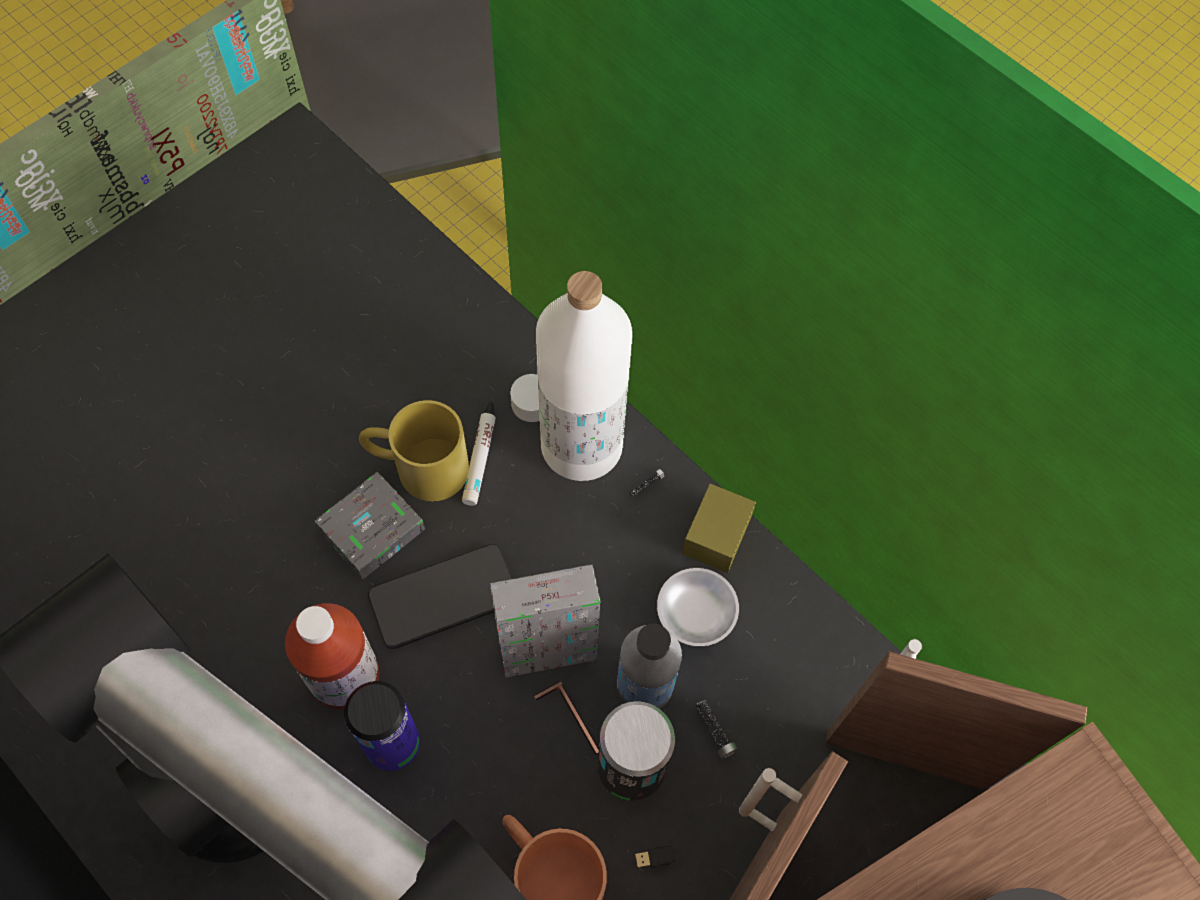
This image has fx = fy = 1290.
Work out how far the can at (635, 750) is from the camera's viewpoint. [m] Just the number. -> 1.12
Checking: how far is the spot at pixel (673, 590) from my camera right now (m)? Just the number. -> 1.30
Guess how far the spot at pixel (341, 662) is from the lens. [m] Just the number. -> 1.15
